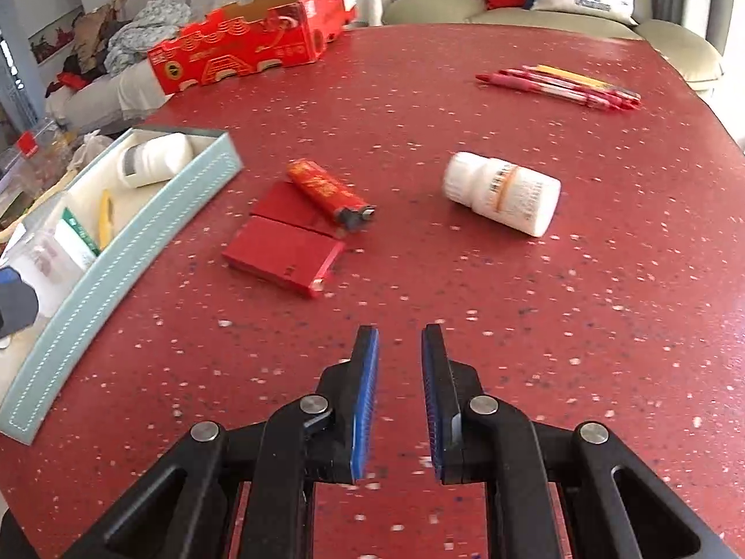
Q1. Find the small white bottle located at (502, 191) in the image. Is the red cardboard carton located at (289, 28) to the right or left of it?
A1. left

Q2. Answer up or down. In the frame, which way is the small white bottle located at (502, 191) from the red cardboard carton located at (289, 28)?
A2. down

Q3. The small white bottle located at (502, 191) stays put; to reach it, must the red cardboard carton located at (289, 28) move farther from the camera or closer to it?
A3. closer

Q4. Is the small white bottle located at (502, 191) wider than a width of 10mm? Reply YES or NO.
A4. YES

